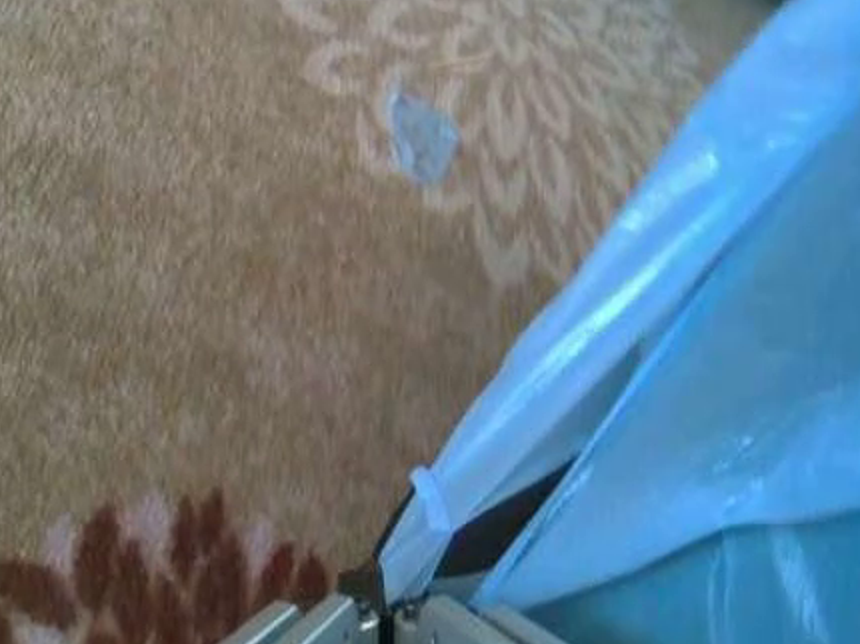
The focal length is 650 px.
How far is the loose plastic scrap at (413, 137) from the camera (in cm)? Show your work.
True span: about 4.9 cm
Edge pixels: (386, 124), (453, 157)
Span in the image = sqrt((453 - 386)^2 + (157 - 124)^2) = 75 px
Distance from the camera = focal length * true span / span in the image = 650 * 4.9 / 75 = 42.5 cm
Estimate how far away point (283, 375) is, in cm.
33.6
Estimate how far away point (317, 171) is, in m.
0.39
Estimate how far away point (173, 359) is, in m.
0.32
